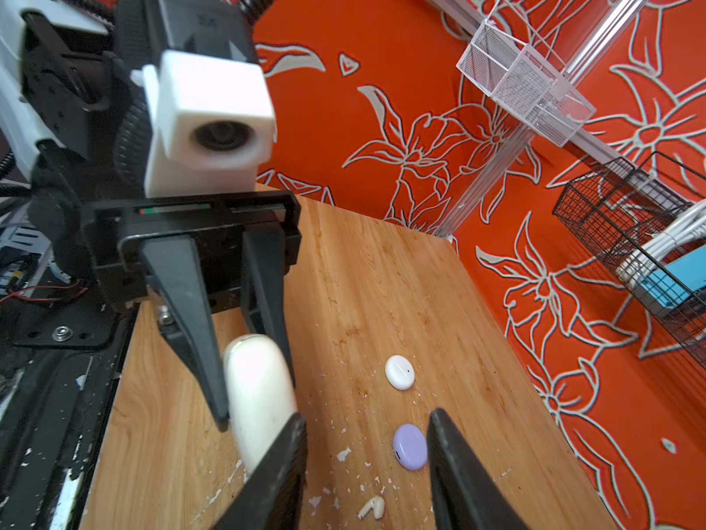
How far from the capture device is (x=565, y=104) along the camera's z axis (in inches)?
21.02

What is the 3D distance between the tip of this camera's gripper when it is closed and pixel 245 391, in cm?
4.7

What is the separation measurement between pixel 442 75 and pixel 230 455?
27.72 inches

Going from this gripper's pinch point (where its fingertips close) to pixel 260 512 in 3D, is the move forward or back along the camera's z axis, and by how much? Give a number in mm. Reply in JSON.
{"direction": "back", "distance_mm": 34}

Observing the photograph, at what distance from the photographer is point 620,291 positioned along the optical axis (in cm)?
54.6

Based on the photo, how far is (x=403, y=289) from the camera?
24.68 inches

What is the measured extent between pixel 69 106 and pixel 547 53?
2.711ft

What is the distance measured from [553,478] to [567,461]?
6.6 cm

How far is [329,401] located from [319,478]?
0.08 metres

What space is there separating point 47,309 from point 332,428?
0.32 m

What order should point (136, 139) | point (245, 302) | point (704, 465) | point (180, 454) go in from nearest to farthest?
point (136, 139) < point (245, 302) < point (180, 454) < point (704, 465)

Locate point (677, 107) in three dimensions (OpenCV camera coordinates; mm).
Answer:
(593, -269, 501)

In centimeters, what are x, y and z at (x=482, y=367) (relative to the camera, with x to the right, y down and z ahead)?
(25.8, 18.9, 58.2)

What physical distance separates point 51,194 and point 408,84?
1.931ft

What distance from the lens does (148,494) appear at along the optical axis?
26.5cm

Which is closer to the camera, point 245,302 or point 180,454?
point 245,302

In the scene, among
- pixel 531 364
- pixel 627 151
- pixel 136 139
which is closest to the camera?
pixel 136 139

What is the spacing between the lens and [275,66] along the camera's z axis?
21.00 inches

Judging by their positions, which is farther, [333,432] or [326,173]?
[326,173]

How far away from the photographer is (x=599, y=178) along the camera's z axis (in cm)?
58.6

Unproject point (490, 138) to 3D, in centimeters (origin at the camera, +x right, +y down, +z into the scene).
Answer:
(36.1, -31.2, 74.9)

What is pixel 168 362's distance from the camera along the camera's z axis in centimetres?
33.5

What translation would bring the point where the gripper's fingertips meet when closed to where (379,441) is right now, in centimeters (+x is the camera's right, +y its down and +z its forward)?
(3.2, 16.5, 29.3)

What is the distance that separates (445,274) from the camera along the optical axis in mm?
752

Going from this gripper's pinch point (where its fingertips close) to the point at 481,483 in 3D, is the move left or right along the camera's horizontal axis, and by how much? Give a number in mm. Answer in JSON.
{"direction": "right", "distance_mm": 24}

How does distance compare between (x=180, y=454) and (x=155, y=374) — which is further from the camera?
(x=155, y=374)

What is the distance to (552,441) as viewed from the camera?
541 millimetres
